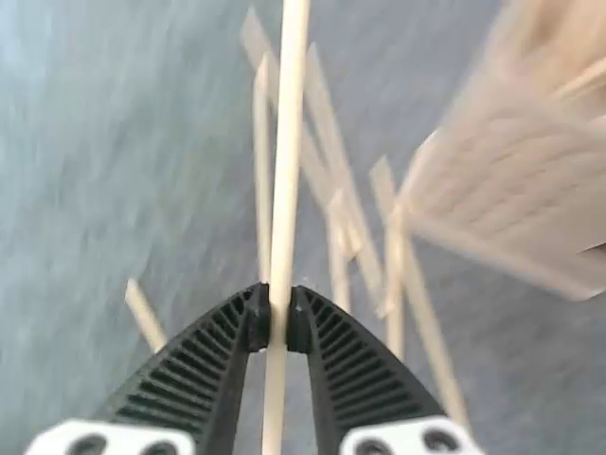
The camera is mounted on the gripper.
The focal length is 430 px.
Depth to point (452, 144), please. Give it in inches. Round it. Tell me briefly. -> It's roughly 7 inches from the lens.
Depth to point (504, 277), please. Give it in inches. Round it. Tell me briefly. -> It's roughly 11 inches from the lens.
Depth to point (131, 60), please. Give it in inches. Round it. Tell me briefly. -> It's roughly 13 inches from the lens.
Depth to point (341, 238), please. Give it in inches. Round it. Tell me briefly. -> It's roughly 11 inches from the lens.
Depth to point (207, 163), please. Give it in inches. Round it. Tell me briefly. -> It's roughly 12 inches from the lens.
